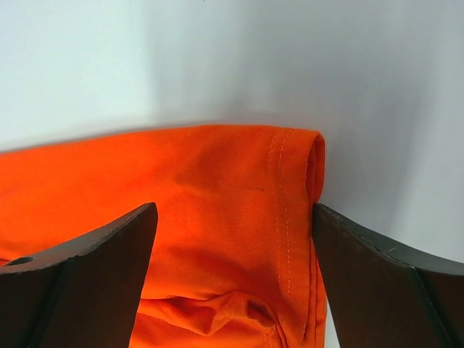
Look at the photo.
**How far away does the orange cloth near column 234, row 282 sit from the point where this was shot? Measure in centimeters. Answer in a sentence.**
From the viewpoint of this photo, the orange cloth is 16.5 cm away.

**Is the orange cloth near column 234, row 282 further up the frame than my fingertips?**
No.

